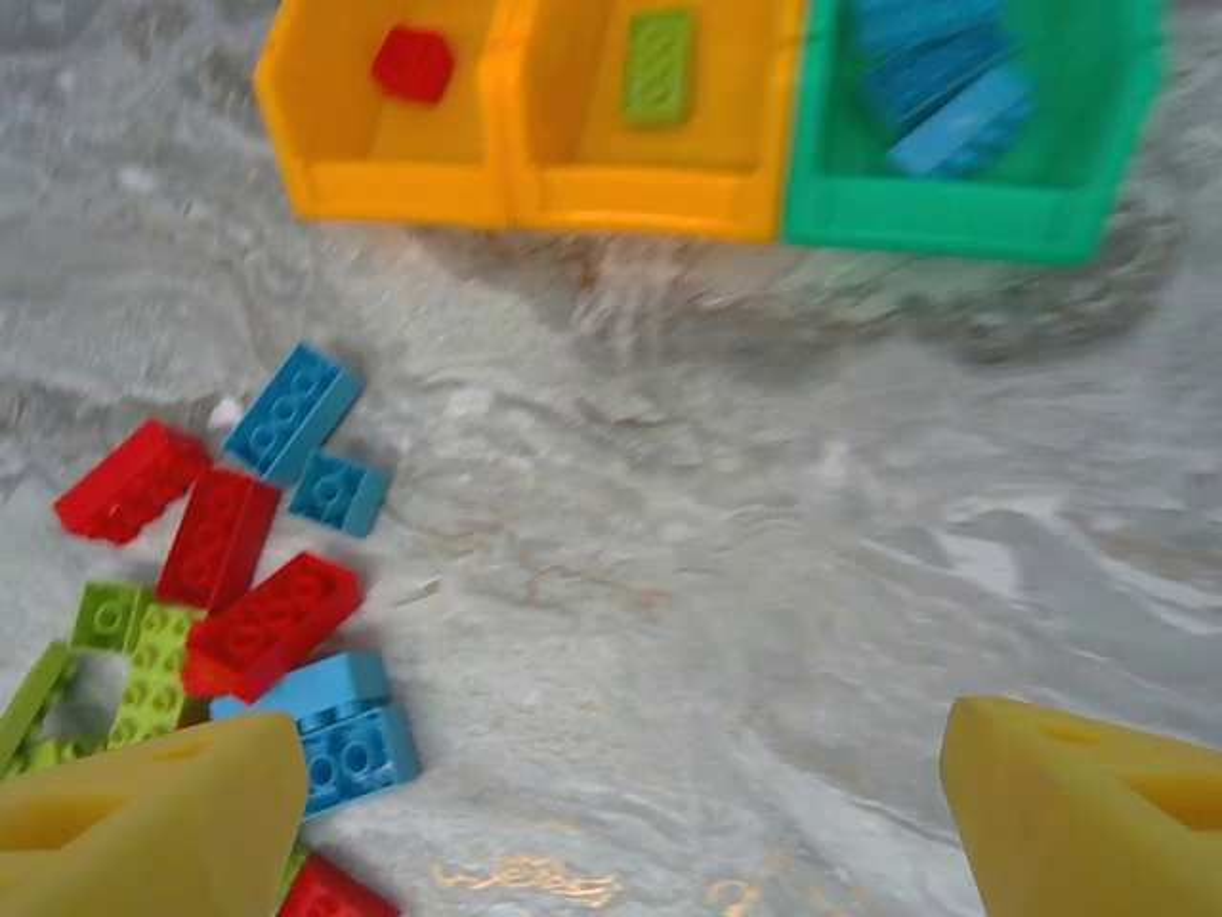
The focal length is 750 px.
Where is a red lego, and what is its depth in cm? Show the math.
Location: (411, 63)
Endpoints: (378, 51), (451, 75)
Size in the image = √((451 − 378)² + (75 − 51)²) = 77 px
Actual size ≈ 4.0 cm
Depth = focal length × actual size ÷ size in the image = 750 × 4.0 ÷ 77 = 39.0 cm
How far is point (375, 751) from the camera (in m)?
0.302
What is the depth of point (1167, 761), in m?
0.072
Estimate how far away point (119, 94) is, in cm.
46.7
